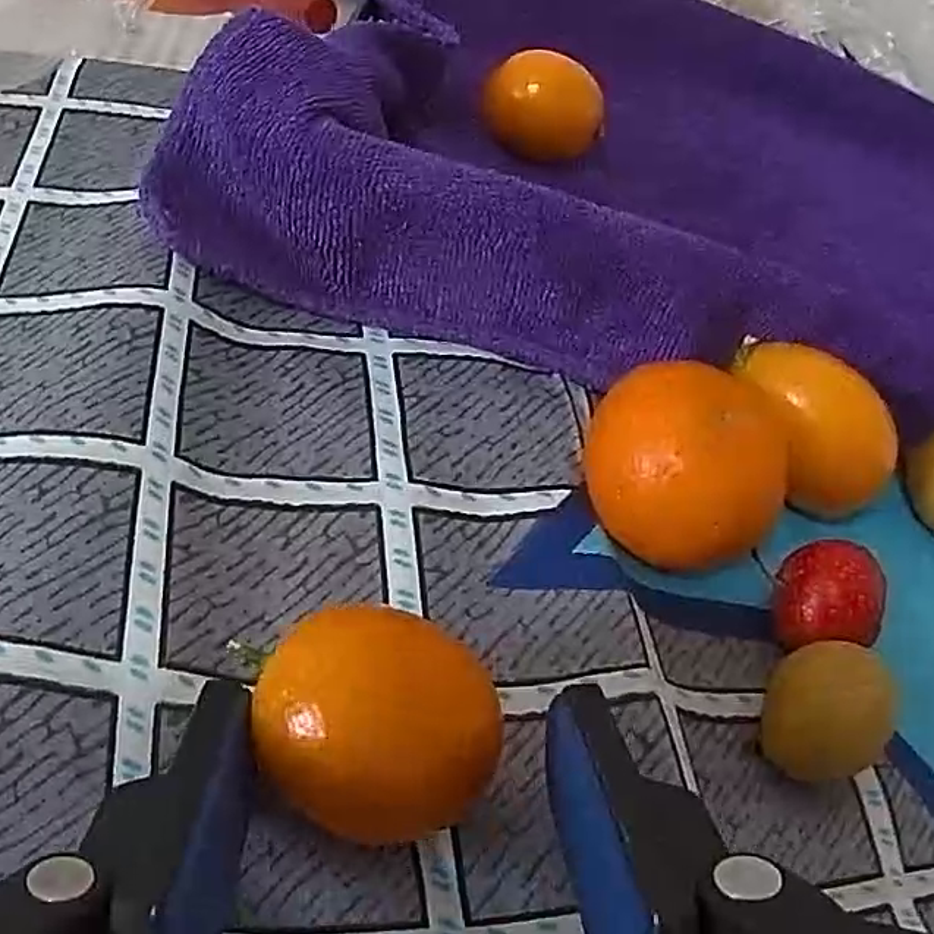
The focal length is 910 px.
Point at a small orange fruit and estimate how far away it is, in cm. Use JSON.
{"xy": [681, 462], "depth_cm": 14.7}
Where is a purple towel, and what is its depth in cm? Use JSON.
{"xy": [763, 185], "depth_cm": 27.6}
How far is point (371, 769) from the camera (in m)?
0.103
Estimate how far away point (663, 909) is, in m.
0.073
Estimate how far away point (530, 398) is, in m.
0.181
